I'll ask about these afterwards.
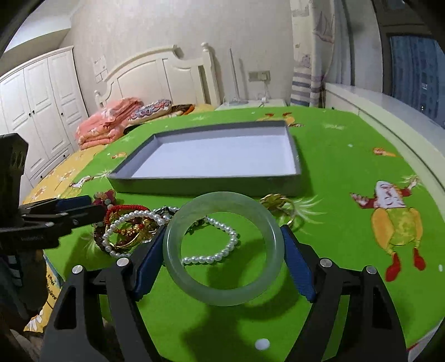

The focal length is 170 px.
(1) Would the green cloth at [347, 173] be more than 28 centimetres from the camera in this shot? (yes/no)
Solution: no
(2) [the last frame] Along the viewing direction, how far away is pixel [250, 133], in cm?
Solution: ~31.9 centimetres
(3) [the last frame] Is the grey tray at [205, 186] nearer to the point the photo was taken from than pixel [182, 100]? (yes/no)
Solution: yes
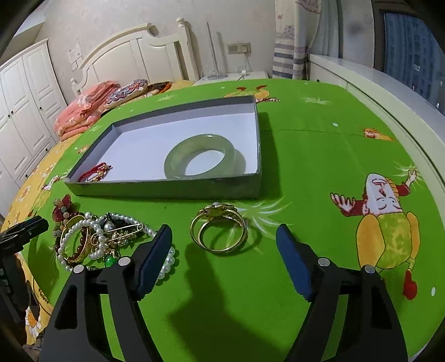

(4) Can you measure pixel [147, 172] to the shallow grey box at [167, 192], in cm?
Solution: ~6.3 centimetres
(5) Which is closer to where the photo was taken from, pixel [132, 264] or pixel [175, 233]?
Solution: pixel [132, 264]
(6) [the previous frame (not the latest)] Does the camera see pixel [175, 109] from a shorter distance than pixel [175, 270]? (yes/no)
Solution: no
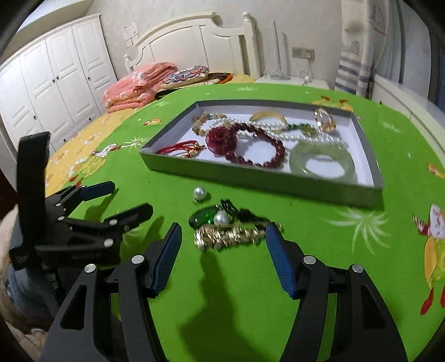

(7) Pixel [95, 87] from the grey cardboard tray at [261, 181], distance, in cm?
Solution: ~256.0 centimetres
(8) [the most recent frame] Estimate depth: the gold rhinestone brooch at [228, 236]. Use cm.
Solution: ~13.9 centimetres
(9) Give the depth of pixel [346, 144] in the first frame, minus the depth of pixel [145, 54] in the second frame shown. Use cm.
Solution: -76.4 centimetres
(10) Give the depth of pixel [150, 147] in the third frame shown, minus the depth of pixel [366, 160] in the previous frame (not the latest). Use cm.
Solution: 7.6 centimetres
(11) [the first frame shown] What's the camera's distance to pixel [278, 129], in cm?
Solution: ~30.2 centimetres
